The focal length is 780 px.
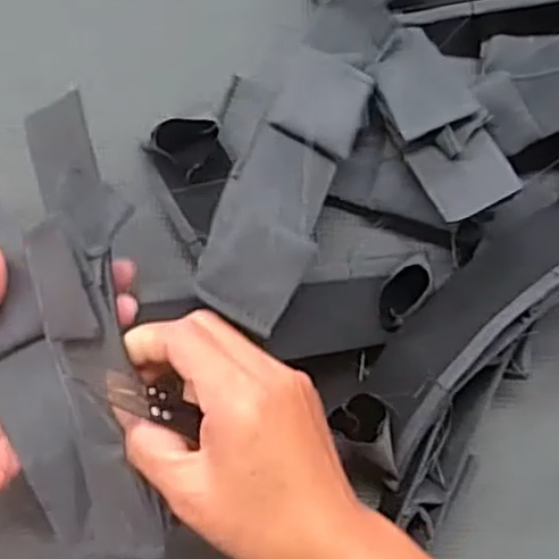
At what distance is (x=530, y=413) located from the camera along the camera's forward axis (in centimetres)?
46.7

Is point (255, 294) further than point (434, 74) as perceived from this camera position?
No

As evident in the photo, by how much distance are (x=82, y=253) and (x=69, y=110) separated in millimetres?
64

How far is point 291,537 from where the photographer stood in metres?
0.293

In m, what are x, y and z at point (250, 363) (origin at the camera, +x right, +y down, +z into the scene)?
(-0.011, 0.032, 0.307)

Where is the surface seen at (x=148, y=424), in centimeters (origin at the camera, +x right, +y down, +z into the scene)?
(-5.1, 5.6, 31.0)

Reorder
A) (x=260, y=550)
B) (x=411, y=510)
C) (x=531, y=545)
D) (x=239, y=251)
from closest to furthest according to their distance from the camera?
1. (x=260, y=550)
2. (x=239, y=251)
3. (x=411, y=510)
4. (x=531, y=545)

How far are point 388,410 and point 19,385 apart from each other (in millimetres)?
177

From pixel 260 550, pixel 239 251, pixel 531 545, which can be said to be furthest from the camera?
pixel 531 545

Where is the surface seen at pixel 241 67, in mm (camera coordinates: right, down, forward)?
(-22, -122, 442)

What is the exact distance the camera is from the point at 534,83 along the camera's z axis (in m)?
0.429

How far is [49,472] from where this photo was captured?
1.157ft

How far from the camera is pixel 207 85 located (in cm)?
43.8

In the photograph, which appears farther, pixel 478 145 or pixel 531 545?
pixel 531 545

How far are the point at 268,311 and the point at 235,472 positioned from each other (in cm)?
10.0

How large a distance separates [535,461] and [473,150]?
0.189 metres

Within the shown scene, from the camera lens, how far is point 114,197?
325 millimetres

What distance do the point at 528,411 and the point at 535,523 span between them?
2.49 inches

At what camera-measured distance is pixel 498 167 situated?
1.325ft

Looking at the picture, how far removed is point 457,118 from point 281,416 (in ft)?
0.657

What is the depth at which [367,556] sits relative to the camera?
30.3cm

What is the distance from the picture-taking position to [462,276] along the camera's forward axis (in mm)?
418
